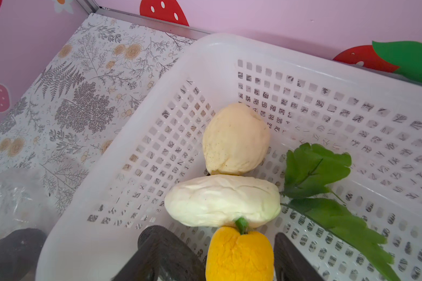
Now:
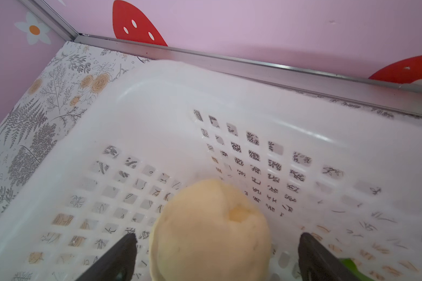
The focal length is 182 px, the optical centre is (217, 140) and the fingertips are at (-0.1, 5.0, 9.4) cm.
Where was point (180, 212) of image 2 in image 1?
[227, 113]
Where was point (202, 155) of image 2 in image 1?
[231, 93]
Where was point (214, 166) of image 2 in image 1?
[237, 99]
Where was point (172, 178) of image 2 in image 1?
[211, 107]
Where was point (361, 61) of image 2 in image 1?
[328, 47]
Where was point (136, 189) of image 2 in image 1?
[195, 108]
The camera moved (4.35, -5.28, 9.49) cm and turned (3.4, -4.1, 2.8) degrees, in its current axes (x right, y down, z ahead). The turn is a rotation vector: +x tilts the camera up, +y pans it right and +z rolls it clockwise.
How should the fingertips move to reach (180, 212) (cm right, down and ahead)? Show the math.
Same point in image 1: (227, 113)
Lens distortion: small, but non-square pixels can throw off triangulation
Depth: about 9.8 cm
Right of the camera: about -2.0 cm
Down from the camera: about 3.6 cm
Offset = (right, down, depth) - fingertips = (-2.0, 3.6, 9.8) - (-0.1, 5.0, 9.4) = (-1.9, -1.4, 0.4) cm
If I closed now, would that point be between the fingertips? maybe
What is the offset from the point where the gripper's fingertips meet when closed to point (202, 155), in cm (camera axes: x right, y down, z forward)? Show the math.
Same point in image 1: (231, 93)
Lens distortion: small, but non-square pixels can throw off triangulation
Depth: about 13.4 cm
Right of the camera = (x - centre x) * depth / focal length = (202 - 217) * 13.4 / 182 = -1.1 cm
Down from the camera = (y - centre y) * depth / focal length = (155 - 140) * 13.4 / 182 = 1.1 cm
Offset = (right, down, depth) - fingertips = (-1.1, 1.1, 13.4) - (-0.1, 5.0, 9.4) = (-1.0, -3.9, 4.0) cm
If I closed now, would that point be between the fingertips? no
